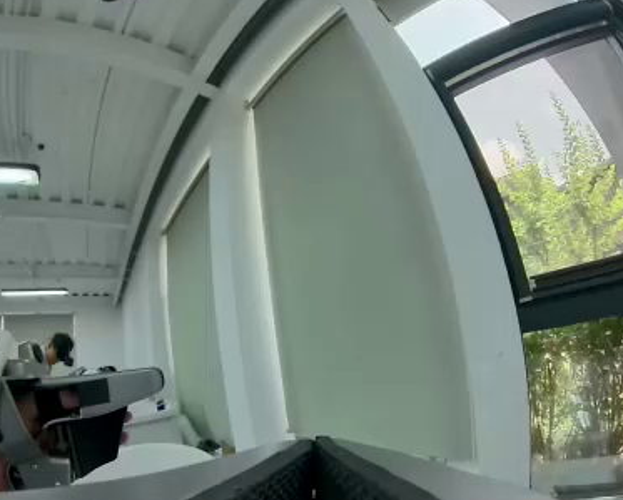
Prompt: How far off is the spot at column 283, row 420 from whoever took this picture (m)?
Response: 0.960 meters, roughly.

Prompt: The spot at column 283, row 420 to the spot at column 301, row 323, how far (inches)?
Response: It comes to 18.5 inches.

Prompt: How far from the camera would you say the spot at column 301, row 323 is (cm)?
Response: 99.5 centimeters, roughly.

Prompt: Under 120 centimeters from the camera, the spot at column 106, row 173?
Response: No

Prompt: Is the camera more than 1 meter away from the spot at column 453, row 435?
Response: No

